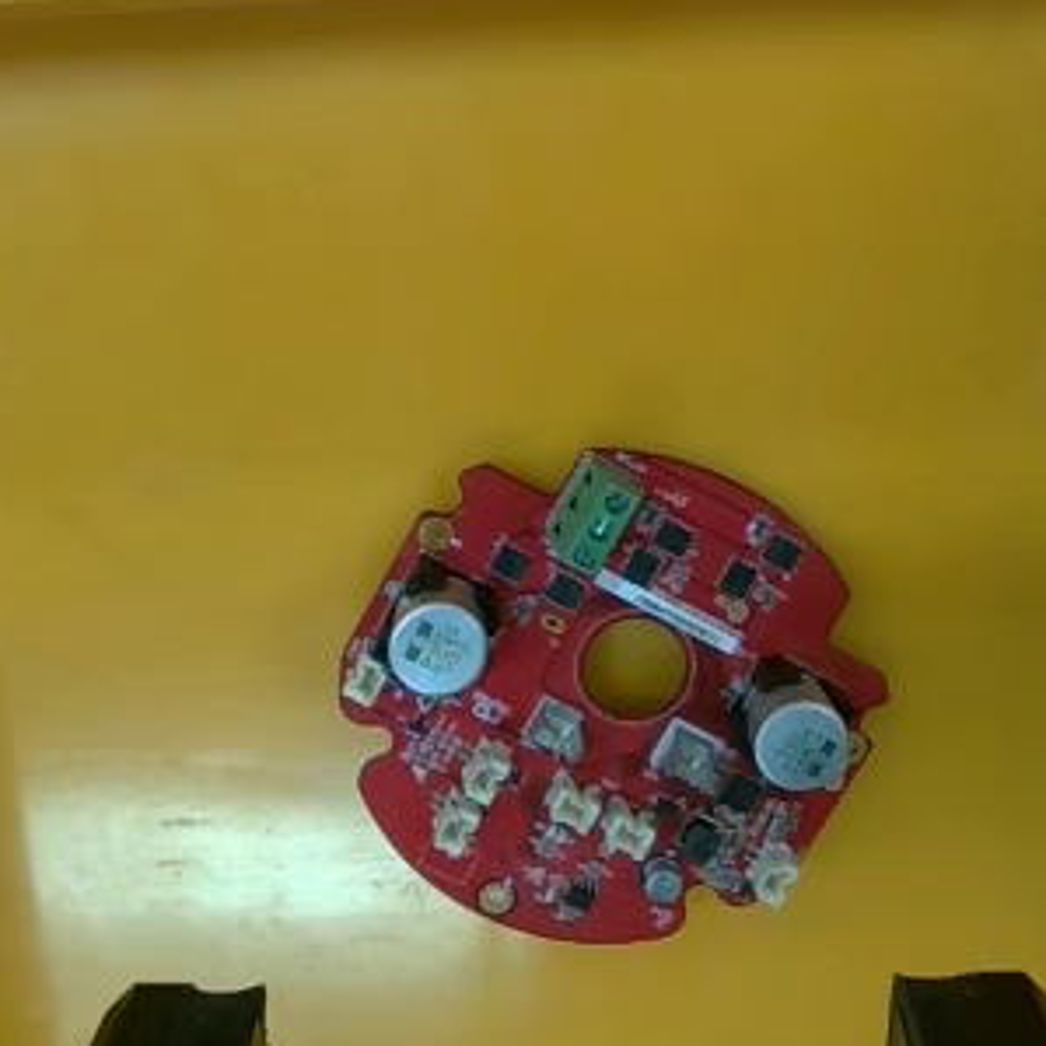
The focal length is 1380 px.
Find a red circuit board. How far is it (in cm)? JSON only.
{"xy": [736, 589], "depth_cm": 23.6}
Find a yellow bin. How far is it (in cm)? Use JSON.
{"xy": [872, 127], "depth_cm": 21.7}
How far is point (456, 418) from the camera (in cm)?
23.3
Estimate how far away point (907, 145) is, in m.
0.218
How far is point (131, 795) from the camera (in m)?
0.257
